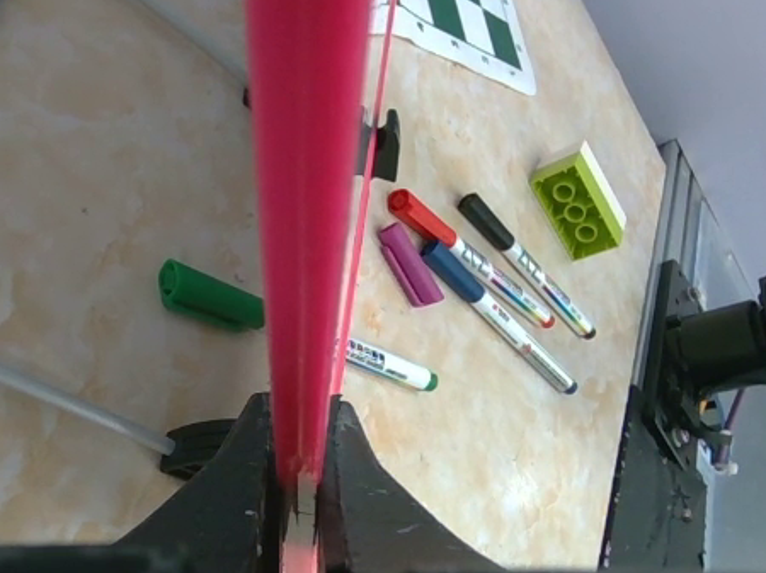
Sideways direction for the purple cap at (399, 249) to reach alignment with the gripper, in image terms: left.
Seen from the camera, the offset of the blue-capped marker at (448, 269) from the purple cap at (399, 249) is 27 millimeters to the right, 8 millimeters down and 21 millimeters forward.
